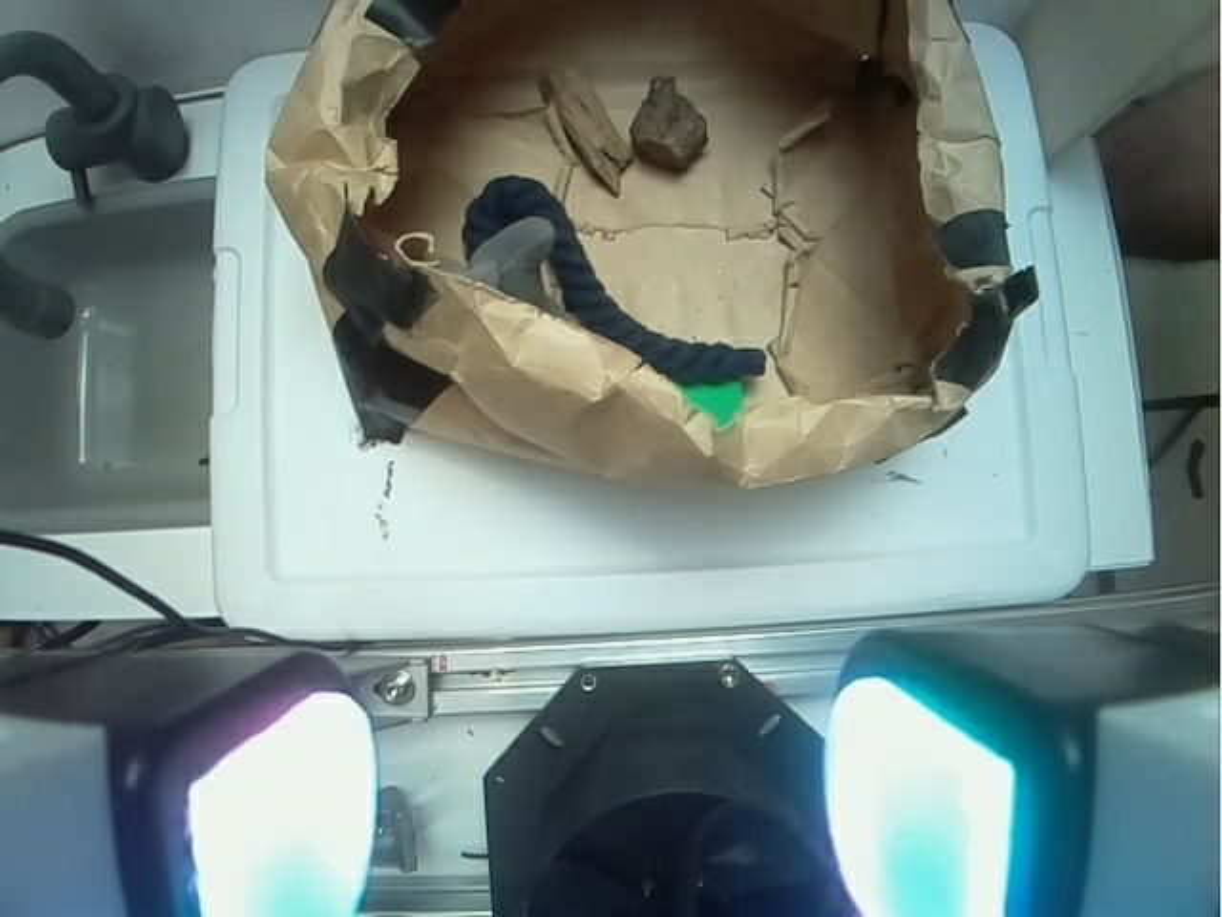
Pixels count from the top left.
**Question:** Hey, how wide's the rock at (669, 127)? A rough figure will do.
**Answer:** roughly 35 mm

